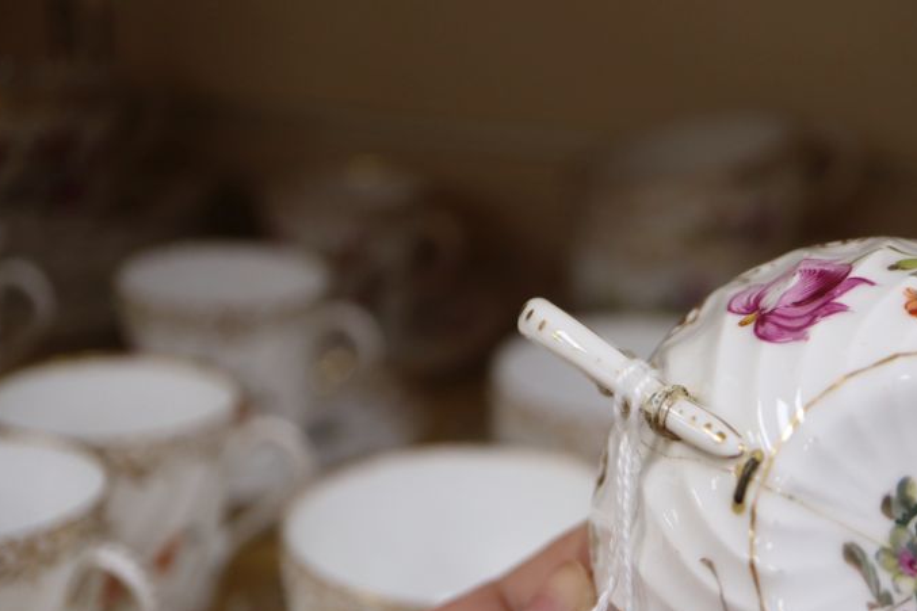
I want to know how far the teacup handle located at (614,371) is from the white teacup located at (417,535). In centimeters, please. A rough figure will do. 18 cm
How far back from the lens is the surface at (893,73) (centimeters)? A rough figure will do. 54 cm
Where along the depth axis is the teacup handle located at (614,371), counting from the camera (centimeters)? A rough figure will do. 28 cm
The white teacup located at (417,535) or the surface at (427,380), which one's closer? the white teacup located at (417,535)
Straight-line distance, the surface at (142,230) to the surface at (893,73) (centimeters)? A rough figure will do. 22 cm
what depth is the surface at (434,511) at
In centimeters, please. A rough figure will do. 46 cm
